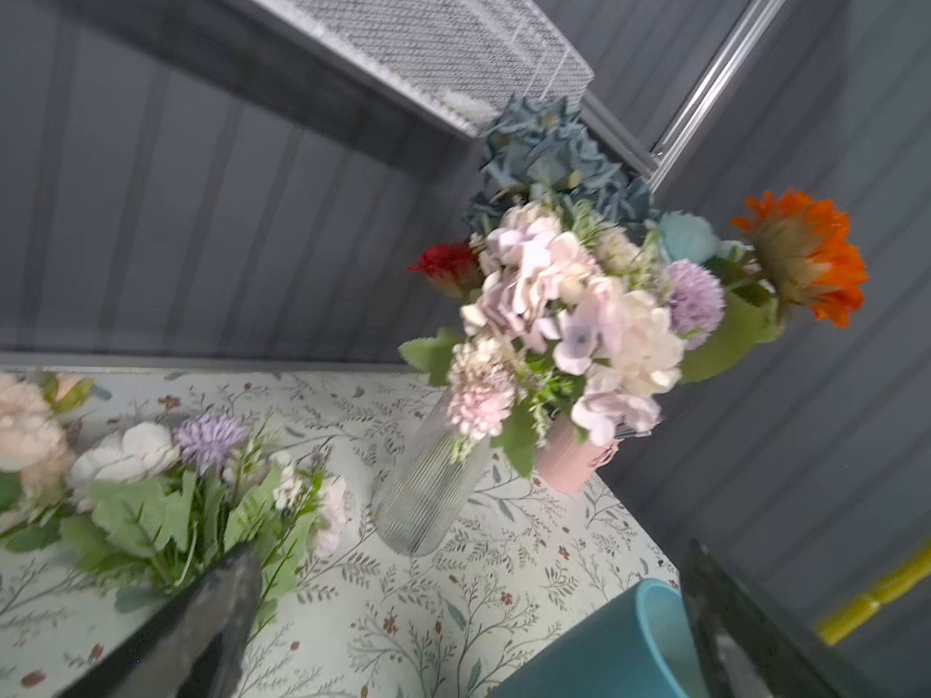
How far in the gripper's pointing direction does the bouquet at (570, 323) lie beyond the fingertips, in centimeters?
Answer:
The bouquet at (570, 323): 15.4 centimeters.
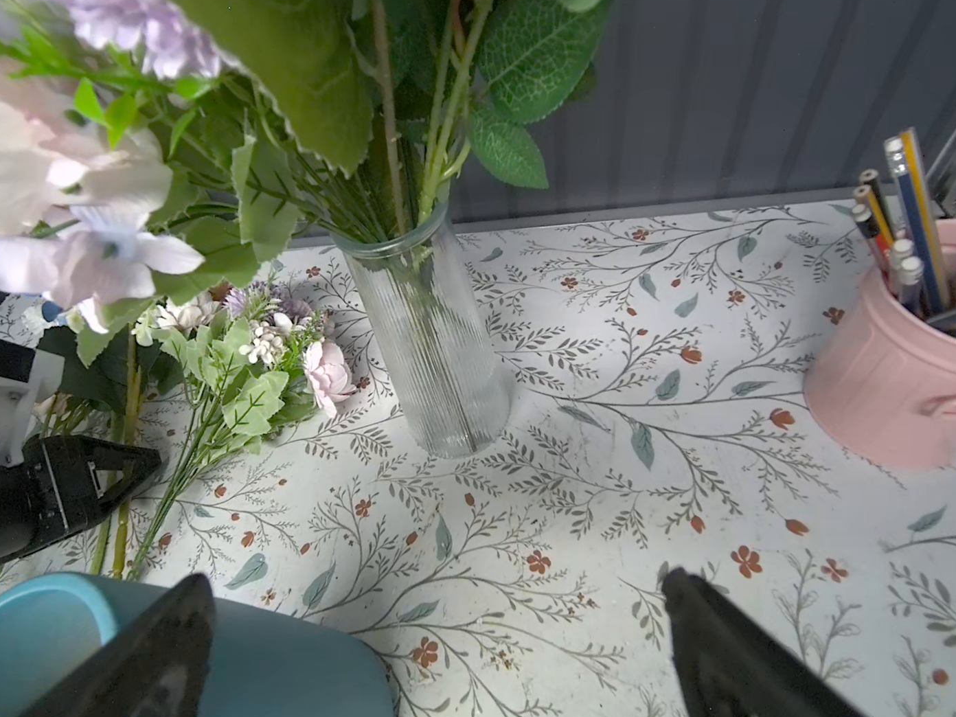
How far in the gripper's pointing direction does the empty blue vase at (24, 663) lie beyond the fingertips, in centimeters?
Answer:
The empty blue vase at (24, 663): 2.8 centimeters.
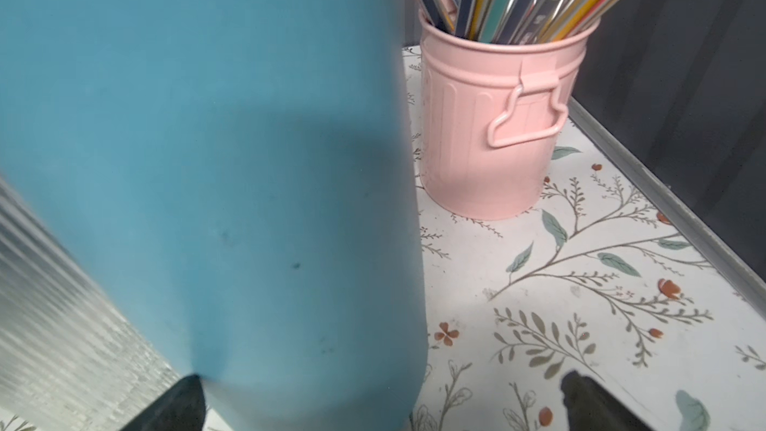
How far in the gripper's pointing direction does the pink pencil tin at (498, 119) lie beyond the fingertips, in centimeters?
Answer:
The pink pencil tin at (498, 119): 12.2 centimeters.
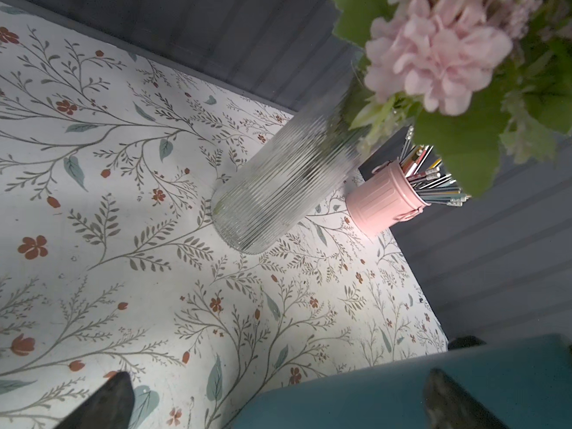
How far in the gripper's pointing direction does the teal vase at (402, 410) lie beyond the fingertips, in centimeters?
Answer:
The teal vase at (402, 410): 2.6 centimeters.
